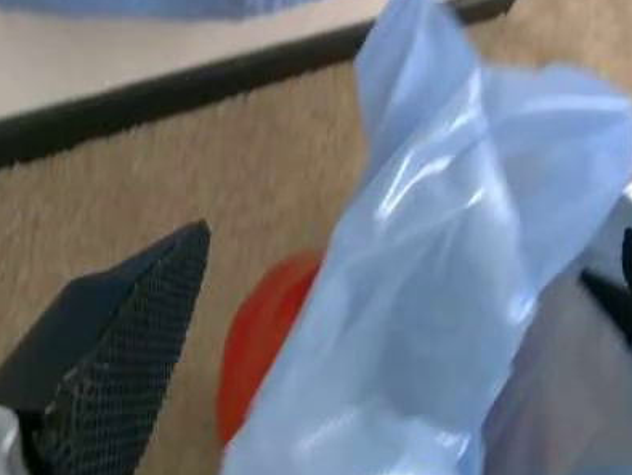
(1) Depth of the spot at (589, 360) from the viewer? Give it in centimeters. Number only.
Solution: 26.6
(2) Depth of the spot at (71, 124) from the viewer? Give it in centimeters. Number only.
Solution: 51.4
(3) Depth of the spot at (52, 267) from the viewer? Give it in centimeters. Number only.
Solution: 50.2
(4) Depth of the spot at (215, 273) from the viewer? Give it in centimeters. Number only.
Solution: 54.5
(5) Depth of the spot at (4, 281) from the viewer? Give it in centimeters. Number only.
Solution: 48.8
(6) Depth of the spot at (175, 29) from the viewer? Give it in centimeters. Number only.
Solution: 49.4
